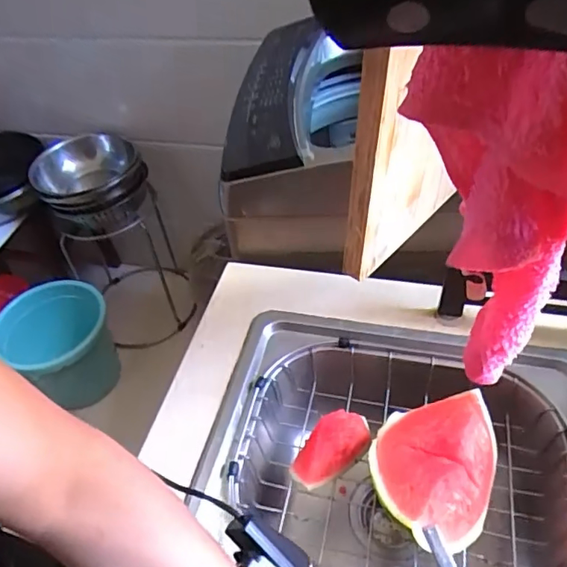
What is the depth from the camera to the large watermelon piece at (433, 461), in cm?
53.3
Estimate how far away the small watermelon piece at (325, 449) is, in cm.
59.2
